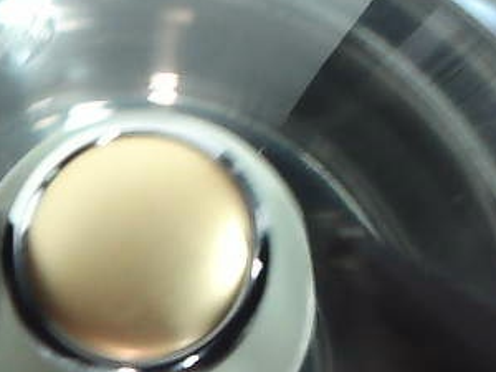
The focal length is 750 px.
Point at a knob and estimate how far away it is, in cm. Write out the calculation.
Location: (138, 250)
Opposite edges: (36, 300), (243, 196)
Size in pixels = √((243 - 36)² + (300 - 196)²) = 232 px
Physical size ≈ 3.8 cm
Depth = focal length · physical size / size in pixels = 750 · 3.8 / 232 = 12.3 cm
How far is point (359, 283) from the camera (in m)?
0.112
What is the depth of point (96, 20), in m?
0.233
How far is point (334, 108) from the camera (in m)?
0.230
